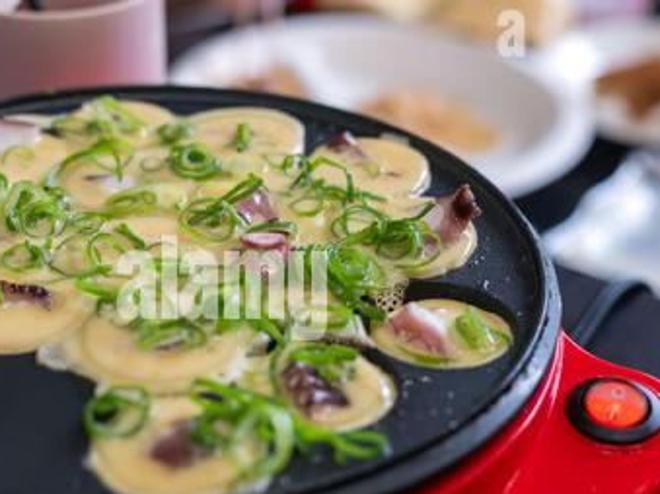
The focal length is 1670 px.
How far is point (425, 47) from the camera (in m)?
0.83
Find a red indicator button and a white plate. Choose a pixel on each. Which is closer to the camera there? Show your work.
Red indicator button: pixel (616, 405), depth: about 43.5 cm
White plate: pixel (417, 65), depth: about 83.1 cm
Compare the depths: 43.5 < 83.1
Closer: red indicator button
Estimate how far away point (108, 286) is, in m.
0.46
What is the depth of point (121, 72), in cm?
58.6
